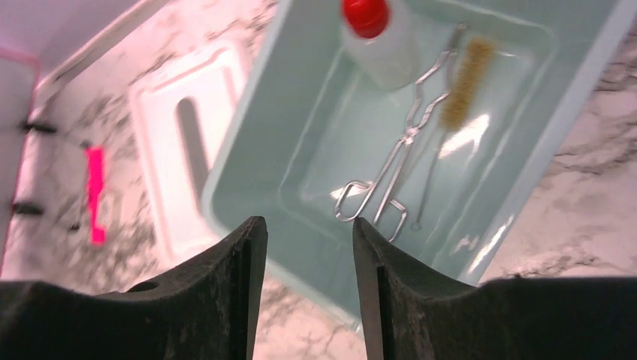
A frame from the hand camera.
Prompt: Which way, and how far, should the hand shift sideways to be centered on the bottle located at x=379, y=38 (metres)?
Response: right 0.051 m

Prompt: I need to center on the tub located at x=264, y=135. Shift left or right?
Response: left

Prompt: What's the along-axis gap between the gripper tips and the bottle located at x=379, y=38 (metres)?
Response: 0.164 m

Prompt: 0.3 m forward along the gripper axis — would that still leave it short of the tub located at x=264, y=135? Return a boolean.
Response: false

